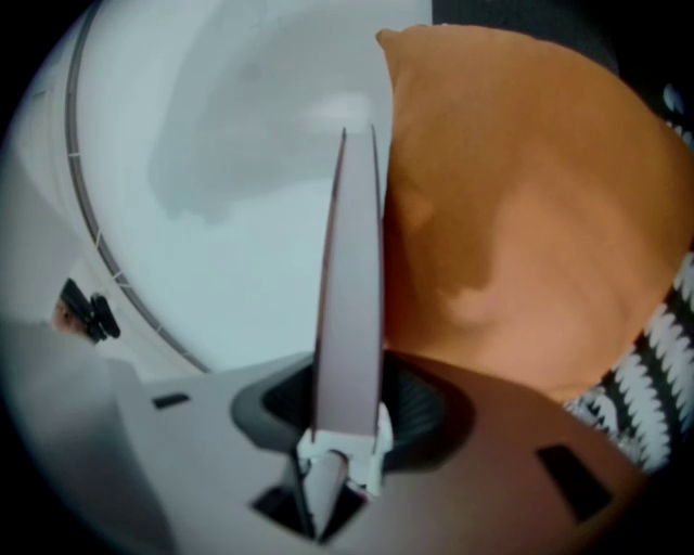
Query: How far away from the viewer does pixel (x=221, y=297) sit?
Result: 52.1 cm
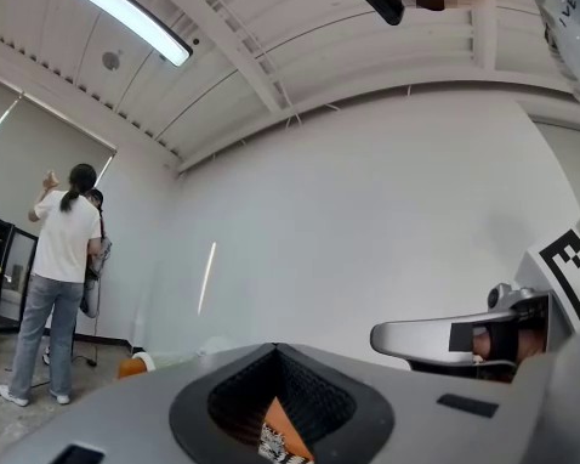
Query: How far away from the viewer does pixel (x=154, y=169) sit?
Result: 221.3 cm
